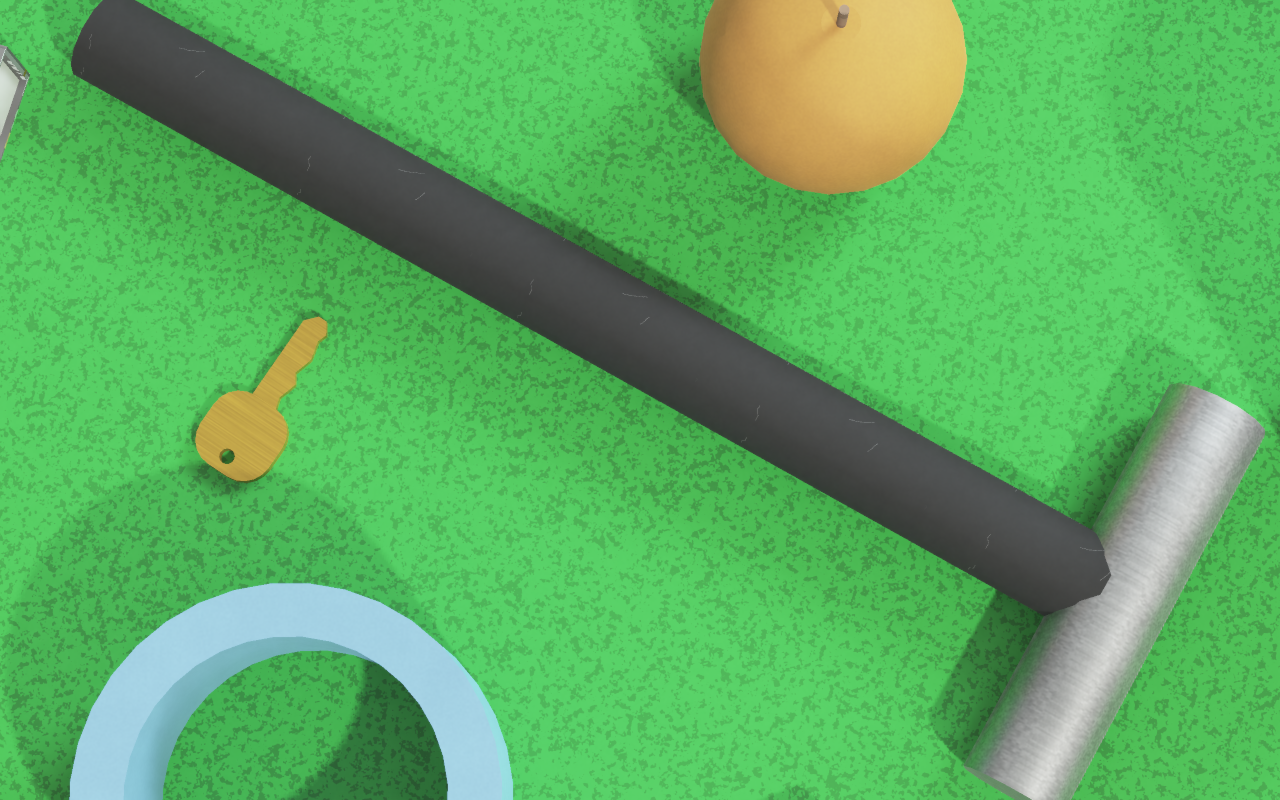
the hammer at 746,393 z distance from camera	63 cm.
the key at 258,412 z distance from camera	65 cm.
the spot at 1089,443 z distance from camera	65 cm.
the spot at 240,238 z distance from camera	66 cm.
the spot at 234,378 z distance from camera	66 cm.
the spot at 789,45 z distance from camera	61 cm.
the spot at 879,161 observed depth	62 cm.
